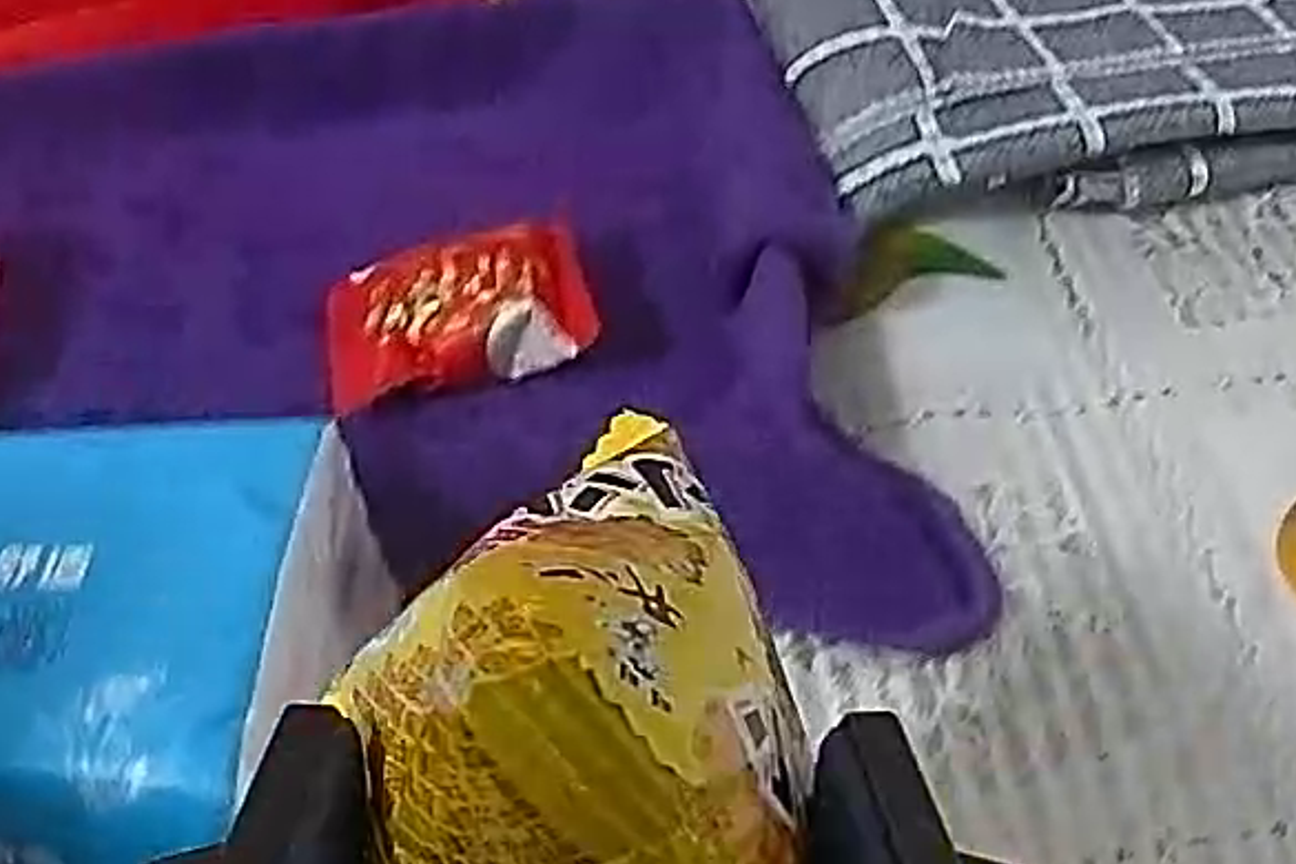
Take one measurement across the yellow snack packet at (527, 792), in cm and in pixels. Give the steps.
Actual size ~ 3.6 cm
Edges: (377, 816), (806, 749)
Size in the image = sqrt((806 - 377)**2 + (816 - 749)**2) = 434 px
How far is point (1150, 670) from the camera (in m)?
0.260
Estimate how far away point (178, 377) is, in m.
0.363
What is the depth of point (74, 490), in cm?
25.3
